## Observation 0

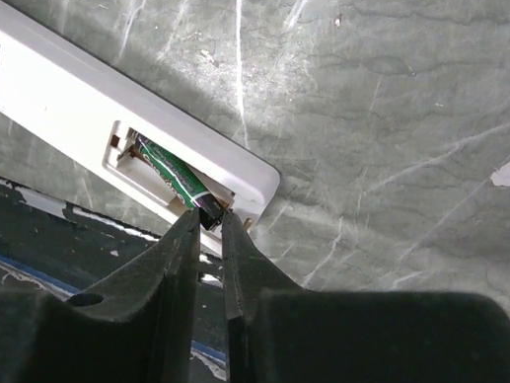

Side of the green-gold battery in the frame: left.
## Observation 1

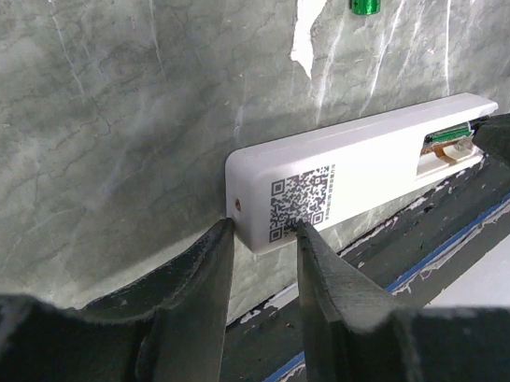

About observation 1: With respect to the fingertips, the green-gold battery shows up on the right side of the frame.
